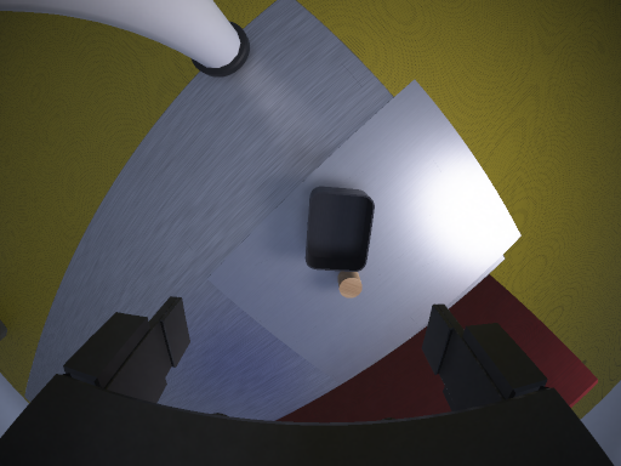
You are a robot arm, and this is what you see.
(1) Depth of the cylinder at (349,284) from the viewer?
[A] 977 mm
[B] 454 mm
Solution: B
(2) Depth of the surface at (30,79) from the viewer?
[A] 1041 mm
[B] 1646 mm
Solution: A
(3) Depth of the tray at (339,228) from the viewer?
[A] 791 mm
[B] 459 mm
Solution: B
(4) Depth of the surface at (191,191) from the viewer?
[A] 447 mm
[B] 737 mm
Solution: A
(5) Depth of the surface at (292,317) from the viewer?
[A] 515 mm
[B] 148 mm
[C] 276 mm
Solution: A
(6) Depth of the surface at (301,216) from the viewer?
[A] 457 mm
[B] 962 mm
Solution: A
